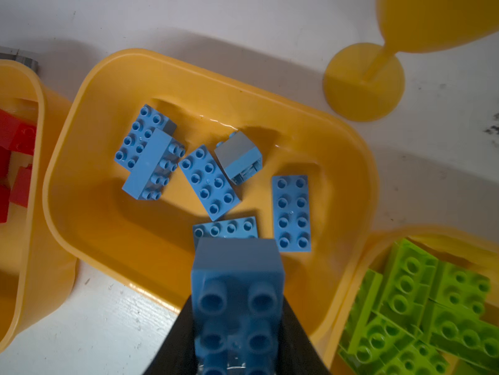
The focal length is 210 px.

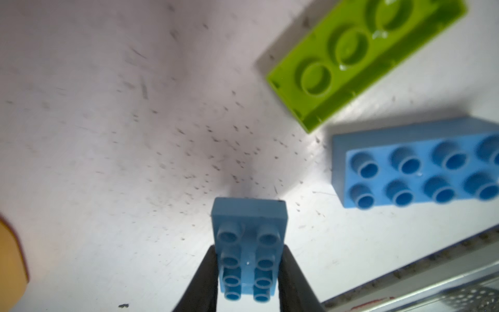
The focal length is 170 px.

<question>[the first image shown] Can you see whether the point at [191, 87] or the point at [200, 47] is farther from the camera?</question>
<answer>the point at [200, 47]</answer>
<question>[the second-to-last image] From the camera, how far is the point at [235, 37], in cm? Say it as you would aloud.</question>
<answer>twenty-three centimetres</answer>
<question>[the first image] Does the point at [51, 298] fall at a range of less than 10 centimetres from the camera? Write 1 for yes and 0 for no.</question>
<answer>0</answer>
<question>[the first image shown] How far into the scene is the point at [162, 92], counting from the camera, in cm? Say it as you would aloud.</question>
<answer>twenty-one centimetres</answer>
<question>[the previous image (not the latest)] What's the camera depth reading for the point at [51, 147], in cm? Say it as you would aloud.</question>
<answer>eighteen centimetres</answer>
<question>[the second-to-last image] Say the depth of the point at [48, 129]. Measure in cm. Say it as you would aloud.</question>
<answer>seventeen centimetres</answer>
